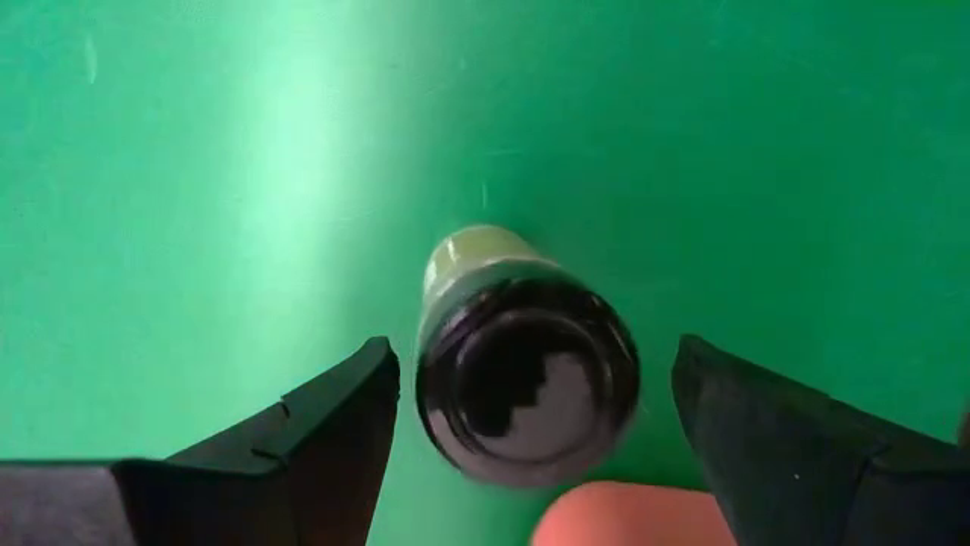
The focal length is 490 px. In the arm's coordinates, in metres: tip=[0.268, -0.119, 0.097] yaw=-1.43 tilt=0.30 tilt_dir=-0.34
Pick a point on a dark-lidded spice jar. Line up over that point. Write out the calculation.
Dark-lidded spice jar: pixel (526, 376)
Where the gripper would land: (534, 363)
Error right in the image: about -0.006 m
Error up in the image: about 0.003 m
Image right, in the arm's axes = (cos(yaw), sin(yaw)) = (cos(-1.43), sin(-1.43)) = (0.140, -0.990)
Image up, in the arm's axes = (-sin(yaw), cos(yaw)) = (0.990, 0.140)
Move = error right * image right + error up * image up = -0.006 * (0.140, -0.990) + 0.003 * (0.990, 0.140) = (0.002, 0.006) m
Goal = tip + move = (0.268, -0.119) + (0.002, 0.006) = (0.270, -0.113) m
Length of the move = sqrt(0.002^2 + 0.006^2) = 0.006 m
Lined up before the move (within 0.02 m)? 0.006 < 0.02, so yes
